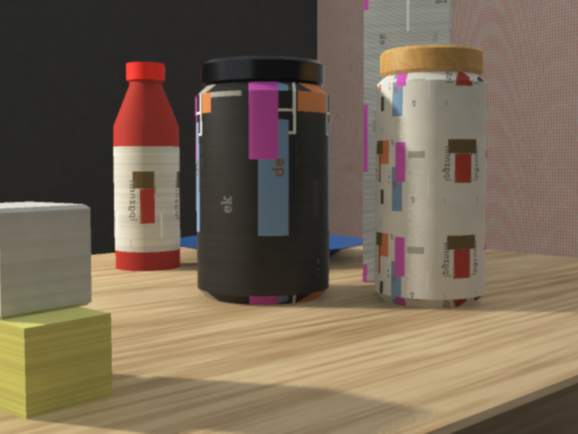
how about the cube at pixel (15, 257), is it farther than 20 in from the camera
Write 1 for yes and 0 for no.
Answer:
0
In three-dimensional space, how far apart are the jar at pixel (262, 180) and the block at pixel (26, 358)?
Answer:
9 in
the block at pixel (26, 358) further from lens than the jar at pixel (262, 180)
Write 1 for yes and 0 for no.
Answer:
0
